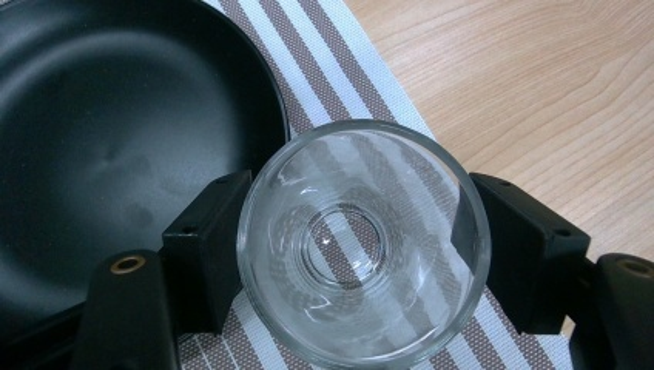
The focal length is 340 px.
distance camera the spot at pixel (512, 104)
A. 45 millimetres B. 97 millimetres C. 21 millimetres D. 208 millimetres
D
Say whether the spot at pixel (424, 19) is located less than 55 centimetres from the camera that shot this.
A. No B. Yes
B
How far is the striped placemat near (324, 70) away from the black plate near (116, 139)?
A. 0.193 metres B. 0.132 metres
B
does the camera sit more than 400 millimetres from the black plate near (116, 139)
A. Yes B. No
B
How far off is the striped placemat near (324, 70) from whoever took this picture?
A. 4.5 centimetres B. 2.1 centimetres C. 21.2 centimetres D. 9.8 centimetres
C
